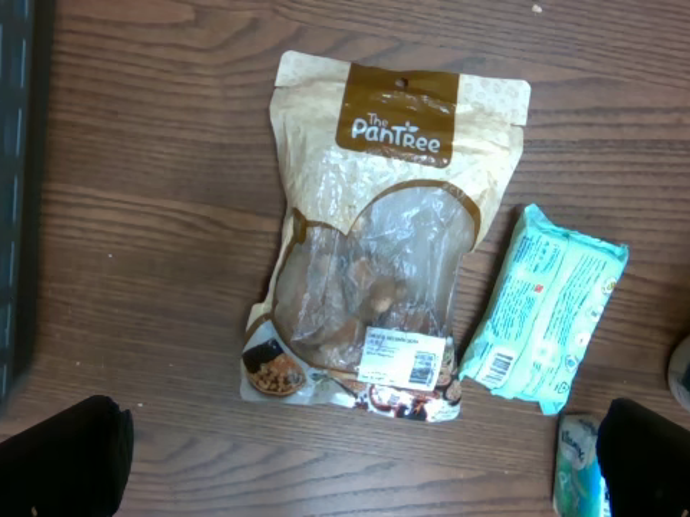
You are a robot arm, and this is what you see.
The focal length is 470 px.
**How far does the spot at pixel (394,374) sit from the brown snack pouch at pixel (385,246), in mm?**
80 millimeters

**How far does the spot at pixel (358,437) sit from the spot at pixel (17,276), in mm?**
240 millimeters

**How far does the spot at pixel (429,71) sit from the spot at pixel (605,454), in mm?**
267 millimeters

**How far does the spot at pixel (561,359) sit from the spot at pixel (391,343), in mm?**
115 millimeters

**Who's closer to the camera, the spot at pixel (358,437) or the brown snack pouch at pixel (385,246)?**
the brown snack pouch at pixel (385,246)

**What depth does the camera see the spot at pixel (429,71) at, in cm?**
30.3 centimeters

